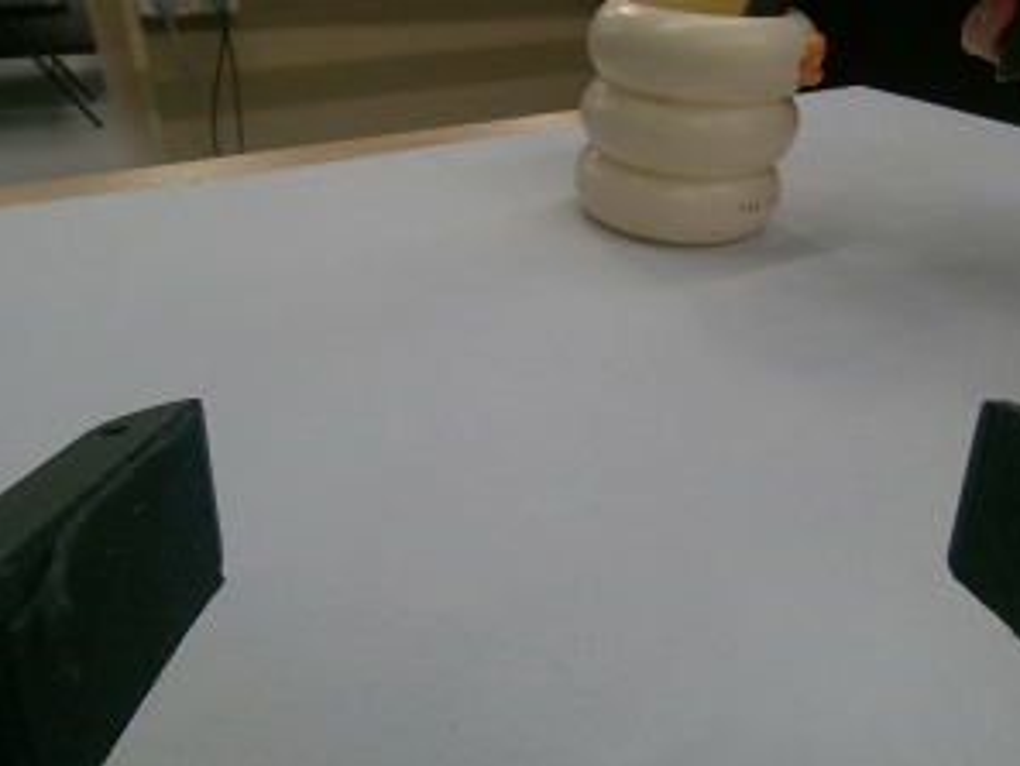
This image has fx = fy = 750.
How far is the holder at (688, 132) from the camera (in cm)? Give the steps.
Real size ≈ 9.9 cm
Edges: (581, 108), (796, 130)
Apparent size = √((796 - 581)² + (130 - 108)²) = 216 px
Distance from the camera = focal length × real size / apparent size = 750 × 9.9 / 216 = 34.4 cm
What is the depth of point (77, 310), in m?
0.28
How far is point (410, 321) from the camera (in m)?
0.29
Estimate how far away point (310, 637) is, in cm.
16.8
